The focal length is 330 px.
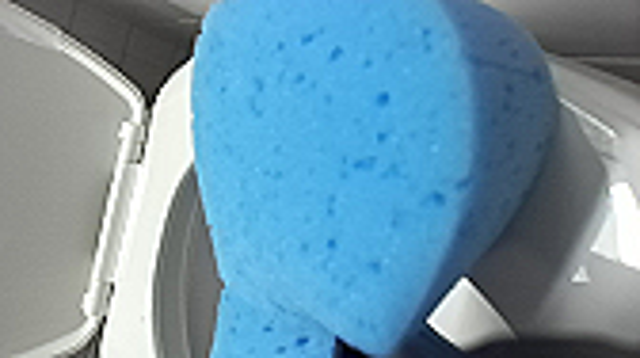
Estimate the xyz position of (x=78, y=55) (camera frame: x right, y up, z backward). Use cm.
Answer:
(-22.5, 12.3, -31.9)

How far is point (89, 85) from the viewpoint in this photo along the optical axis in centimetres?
33.5

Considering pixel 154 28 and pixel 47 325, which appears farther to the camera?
pixel 154 28

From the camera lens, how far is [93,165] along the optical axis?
34.5 cm

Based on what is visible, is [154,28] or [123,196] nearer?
[123,196]

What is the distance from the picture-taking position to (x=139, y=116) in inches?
14.00

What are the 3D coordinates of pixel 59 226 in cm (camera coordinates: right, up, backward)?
(-25.5, -4.5, -33.4)

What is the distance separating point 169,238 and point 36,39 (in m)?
0.221

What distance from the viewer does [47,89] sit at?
0.318 m

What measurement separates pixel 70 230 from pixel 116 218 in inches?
1.81

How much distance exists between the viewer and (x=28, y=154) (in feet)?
1.039

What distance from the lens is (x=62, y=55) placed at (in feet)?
1.049

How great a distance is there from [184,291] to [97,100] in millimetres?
216

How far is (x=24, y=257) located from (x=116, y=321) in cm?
10.8

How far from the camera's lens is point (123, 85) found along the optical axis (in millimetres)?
340

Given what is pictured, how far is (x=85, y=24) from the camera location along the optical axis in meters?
0.545
